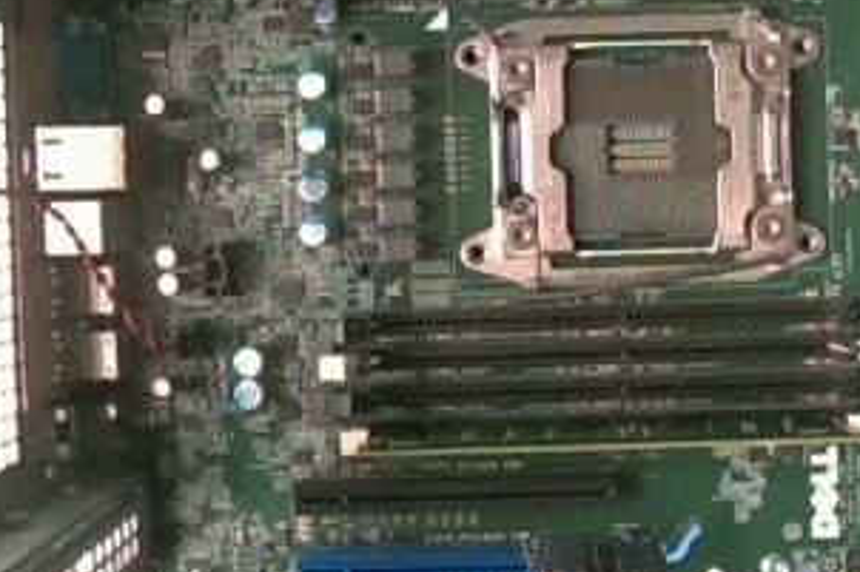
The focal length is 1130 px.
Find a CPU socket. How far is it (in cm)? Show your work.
Position in the image: (639, 126)
Edges: (491, 154), (789, 145)
Size in the image = sqrt((789 - 491)^2 + (154 - 145)^2) = 298 px
Actual size ≈ 8.5 cm
Distance from the camera = focal length * actual size / size in the image = 1130 * 8.5 / 298 = 32.2 cm
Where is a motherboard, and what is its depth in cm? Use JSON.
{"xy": [570, 194], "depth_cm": 32.1}
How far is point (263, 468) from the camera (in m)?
0.32
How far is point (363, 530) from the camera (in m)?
0.32
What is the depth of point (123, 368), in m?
0.31
